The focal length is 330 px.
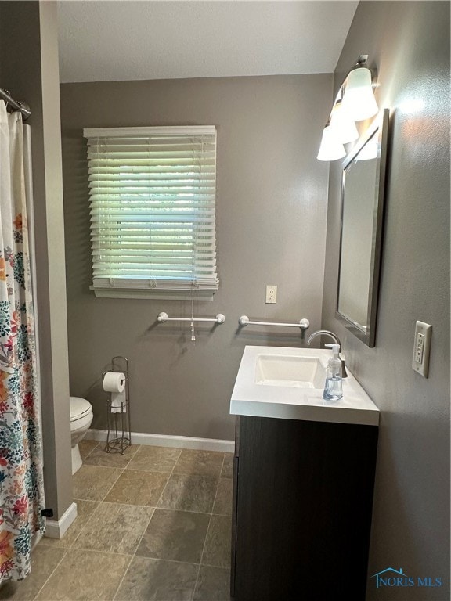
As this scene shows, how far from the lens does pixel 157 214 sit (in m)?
2.27

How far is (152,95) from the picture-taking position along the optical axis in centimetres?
225

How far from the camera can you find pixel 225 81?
2172 mm

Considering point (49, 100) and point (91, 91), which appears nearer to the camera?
point (49, 100)

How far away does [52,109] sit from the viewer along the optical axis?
4.86 feet

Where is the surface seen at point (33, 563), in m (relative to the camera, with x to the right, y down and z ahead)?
(-0.88, 1.21, 1.50)

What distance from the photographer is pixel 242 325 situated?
7.57 ft

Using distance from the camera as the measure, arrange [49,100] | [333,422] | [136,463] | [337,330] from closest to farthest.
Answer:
1. [333,422]
2. [49,100]
3. [337,330]
4. [136,463]

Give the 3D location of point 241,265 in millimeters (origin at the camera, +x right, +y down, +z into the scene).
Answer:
(112, -244, 2277)

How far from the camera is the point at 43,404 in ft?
5.07

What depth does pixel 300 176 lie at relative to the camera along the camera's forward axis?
218cm

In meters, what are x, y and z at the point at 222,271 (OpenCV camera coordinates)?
(-0.02, -0.20, 2.30)

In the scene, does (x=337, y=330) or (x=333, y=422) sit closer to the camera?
(x=333, y=422)

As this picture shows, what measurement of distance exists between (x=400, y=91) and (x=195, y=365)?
194 centimetres

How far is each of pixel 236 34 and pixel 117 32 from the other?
25.9 inches

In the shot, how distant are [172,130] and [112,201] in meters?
0.64

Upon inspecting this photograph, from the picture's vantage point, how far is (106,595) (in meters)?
1.35

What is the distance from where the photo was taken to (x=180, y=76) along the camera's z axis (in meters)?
2.19

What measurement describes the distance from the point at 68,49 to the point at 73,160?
0.65 metres

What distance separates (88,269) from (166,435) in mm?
1383

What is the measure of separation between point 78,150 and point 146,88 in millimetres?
648

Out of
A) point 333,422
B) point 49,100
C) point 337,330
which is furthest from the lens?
point 337,330

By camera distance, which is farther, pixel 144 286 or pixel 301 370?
pixel 144 286
